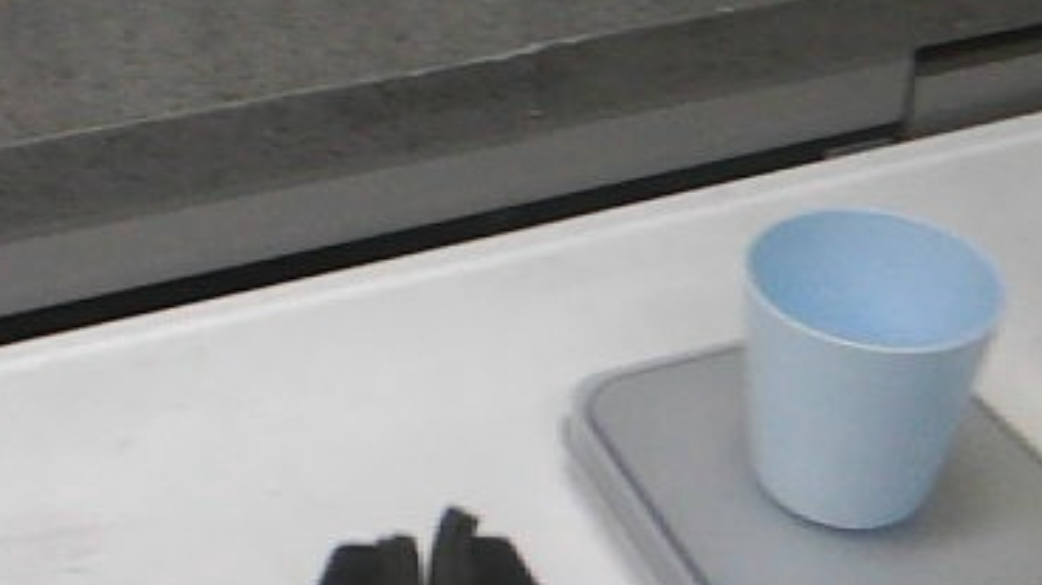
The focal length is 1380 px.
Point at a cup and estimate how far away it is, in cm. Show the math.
Location: (873, 315)
Edge pixels: (873, 213), (873, 527)
Apparent span = 527 - 213 = 314 px
Actual span ≈ 9.9 cm
Depth = focal length * actual span / apparent span = 1380 * 9.9 / 314 = 43.5 cm
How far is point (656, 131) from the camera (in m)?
0.676
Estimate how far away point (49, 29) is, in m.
0.634
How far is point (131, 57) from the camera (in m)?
0.606
